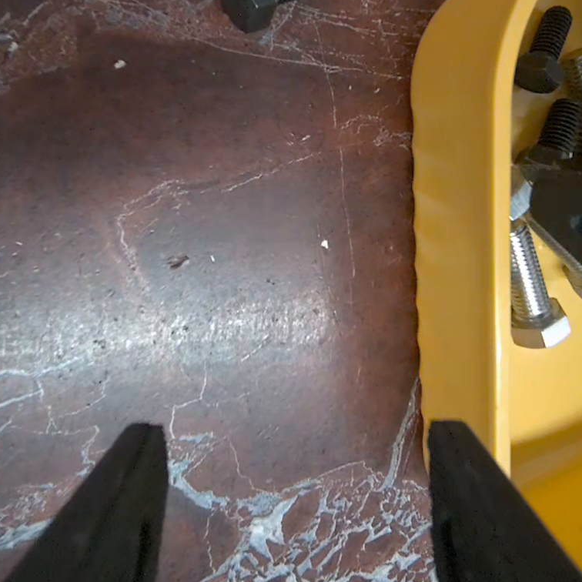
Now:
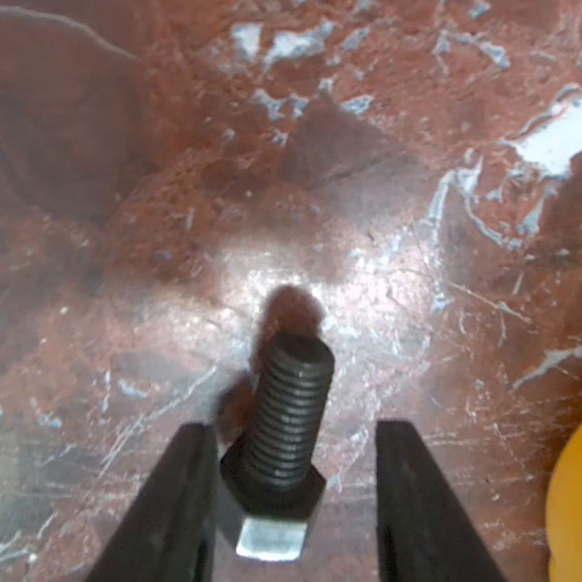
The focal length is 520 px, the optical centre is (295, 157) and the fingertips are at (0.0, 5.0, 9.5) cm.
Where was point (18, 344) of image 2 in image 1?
out of view
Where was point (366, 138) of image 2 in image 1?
out of view
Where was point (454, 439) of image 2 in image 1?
[352, 24]
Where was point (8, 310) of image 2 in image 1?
out of view
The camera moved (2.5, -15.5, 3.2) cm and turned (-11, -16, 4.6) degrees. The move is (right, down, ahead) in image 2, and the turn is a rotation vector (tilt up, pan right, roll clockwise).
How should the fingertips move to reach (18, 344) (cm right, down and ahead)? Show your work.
Match in image 1: out of view, so can't triangulate
Depth by eye ≈ 11.5 cm
Right of the camera ≈ -6.1 cm
Down from the camera ≈ 3.9 cm
From the fingertips = (right, down, depth) − fingertips = (-6.1, 3.9, 11.5) − (0.0, 5.0, 9.5) = (-6.1, -1.1, 2.0) cm
Between the fingers? no
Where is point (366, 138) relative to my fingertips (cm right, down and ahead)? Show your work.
Match in image 1: out of view, so can't triangulate
Depth by eye ≈ 10.9 cm
Right of the camera = (x − centre x) × depth ÷ focal length = (366 − 295) × 10.9 ÷ 520 = 1.5 cm
Down from the camera = (y − centre y) × depth ÷ focal length = (138 − 157) × 10.9 ÷ 520 = -0.4 cm
From the fingertips = (right, down, depth) − fingertips = (1.5, -0.4, 10.9) − (0.0, 5.0, 9.5) = (1.5, -5.4, 1.4) cm
Between the fingers? no
